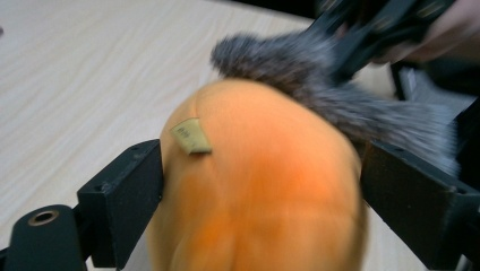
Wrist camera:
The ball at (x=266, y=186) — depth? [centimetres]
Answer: 8.7 cm
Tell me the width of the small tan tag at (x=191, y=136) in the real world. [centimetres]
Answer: 1.1 cm
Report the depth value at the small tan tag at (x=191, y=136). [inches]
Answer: 3.9 in
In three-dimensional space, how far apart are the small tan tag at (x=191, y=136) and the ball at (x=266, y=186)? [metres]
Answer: 0.036 m
